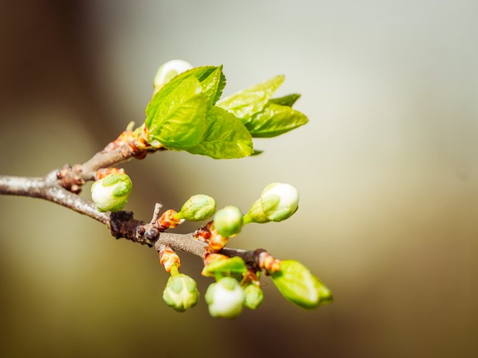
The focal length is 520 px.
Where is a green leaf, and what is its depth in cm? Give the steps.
Position in the image: (179, 116)
Edge pixels: (164, 146), (197, 79)
Apparent size = √((197 − 164)² + (146 − 79)²) = 75 px
True size ≈ 1.1 cm
Depth = focal length × true size ÷ apparent size = 520 × 1.1 ÷ 75 = 7.6 cm
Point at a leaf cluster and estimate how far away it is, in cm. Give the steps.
Position in the image: (215, 117)
Edge pixels: (146, 116), (305, 116)
Apparent size = 305 − 146 = 159 px
True size ≈ 2.4 cm
Depth = focal length × true size ÷ apparent size = 520 × 2.4 ÷ 159 = 7.8 cm
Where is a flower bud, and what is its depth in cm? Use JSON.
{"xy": [274, 204], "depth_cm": 7.3}
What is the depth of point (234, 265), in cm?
6.8
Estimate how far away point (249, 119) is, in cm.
8.5
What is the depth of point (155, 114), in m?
0.079
